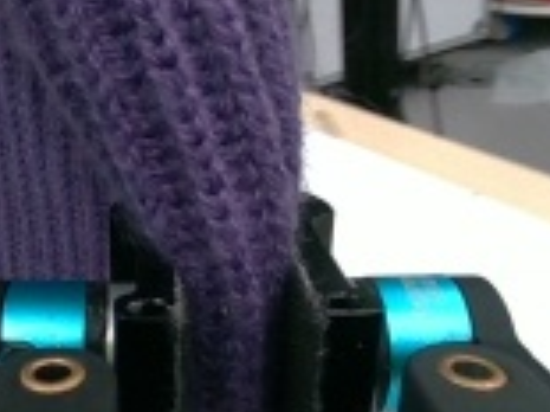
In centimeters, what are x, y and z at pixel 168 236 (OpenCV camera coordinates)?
(-1.3, 0.4, 9.1)

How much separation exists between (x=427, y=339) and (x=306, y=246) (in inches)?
0.77

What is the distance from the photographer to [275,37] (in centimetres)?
9.2

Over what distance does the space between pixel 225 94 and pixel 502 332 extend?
0.131 ft

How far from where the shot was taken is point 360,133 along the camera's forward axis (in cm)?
64.1

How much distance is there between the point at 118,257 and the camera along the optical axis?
0.09m

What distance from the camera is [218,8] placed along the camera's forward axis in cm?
8.6

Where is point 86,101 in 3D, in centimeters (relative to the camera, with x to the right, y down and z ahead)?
(-2.1, -1.2, 8.6)

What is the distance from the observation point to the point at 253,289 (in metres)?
0.09

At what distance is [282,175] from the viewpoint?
0.310 feet

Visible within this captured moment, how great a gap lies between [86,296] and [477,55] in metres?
2.71

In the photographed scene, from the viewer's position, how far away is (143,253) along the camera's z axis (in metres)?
0.09

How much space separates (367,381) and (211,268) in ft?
0.07

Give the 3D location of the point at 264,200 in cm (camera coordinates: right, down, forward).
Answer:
(-0.2, -0.1, 9.4)

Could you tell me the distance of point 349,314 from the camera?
8.7 centimetres

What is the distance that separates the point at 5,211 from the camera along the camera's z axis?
4.22 inches

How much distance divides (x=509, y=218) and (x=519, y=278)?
63mm

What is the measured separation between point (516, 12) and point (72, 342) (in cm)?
280.9
